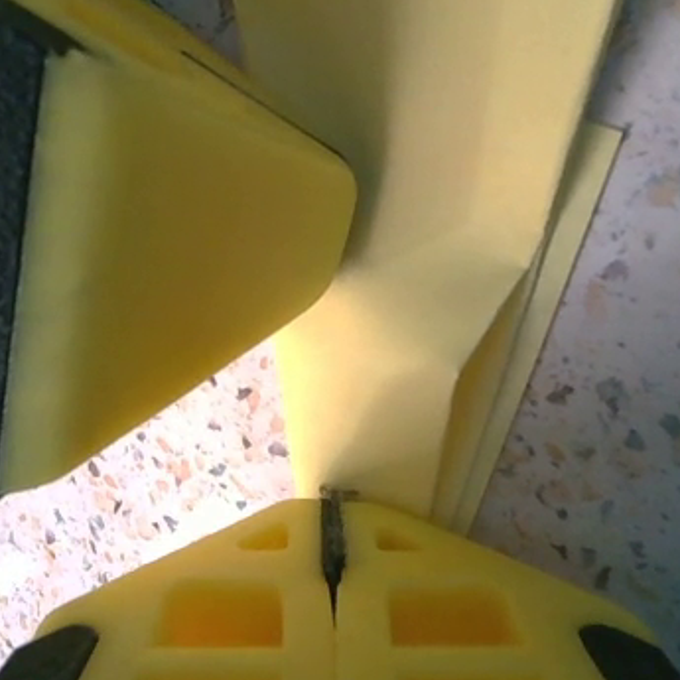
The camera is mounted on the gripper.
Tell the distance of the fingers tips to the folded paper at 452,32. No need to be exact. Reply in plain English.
Distance from the claw tips to the folded paper at 452,32 is estimated at 6 cm.

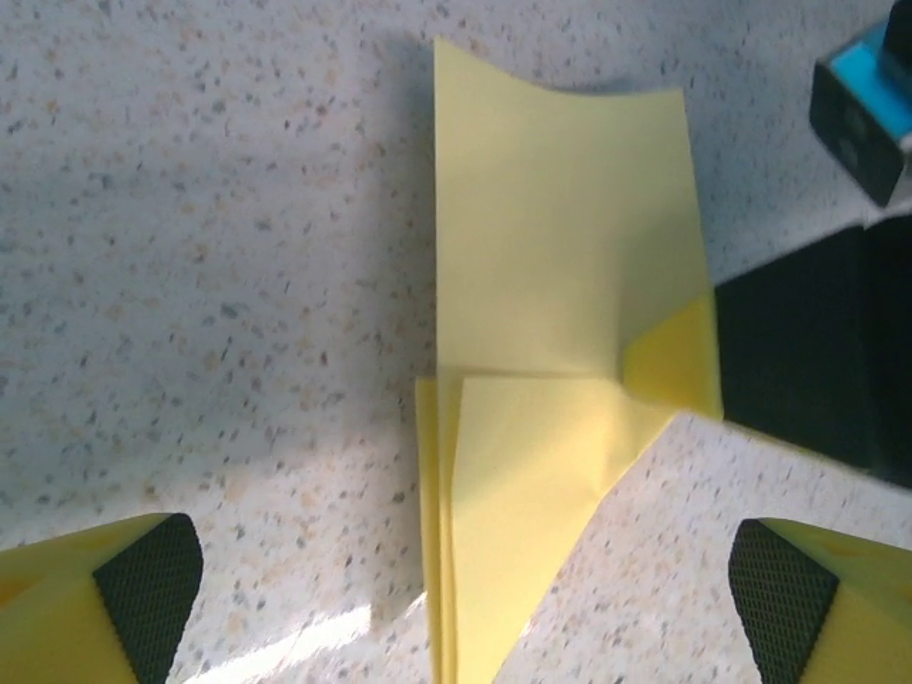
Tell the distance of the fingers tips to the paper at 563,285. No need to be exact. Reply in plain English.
Distance from the claw tips to the paper at 563,285 is estimated at 11 cm.

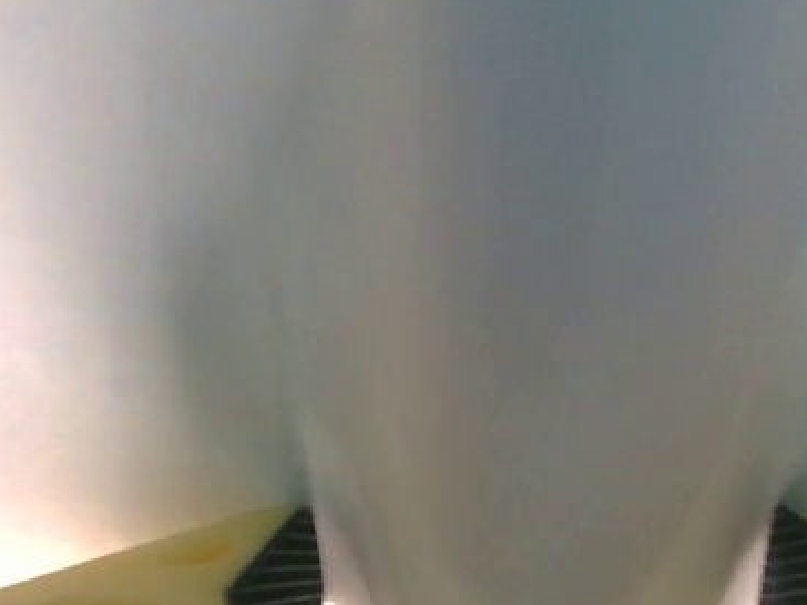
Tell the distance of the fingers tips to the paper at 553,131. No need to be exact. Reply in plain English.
Distance from the claw tips to the paper at 553,131 is estimated at 5 cm.

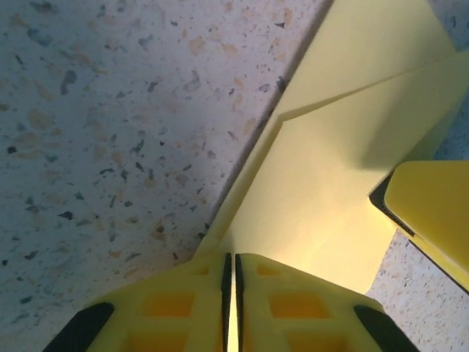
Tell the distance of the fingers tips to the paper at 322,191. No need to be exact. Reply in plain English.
Distance from the claw tips to the paper at 322,191 is estimated at 4 cm.

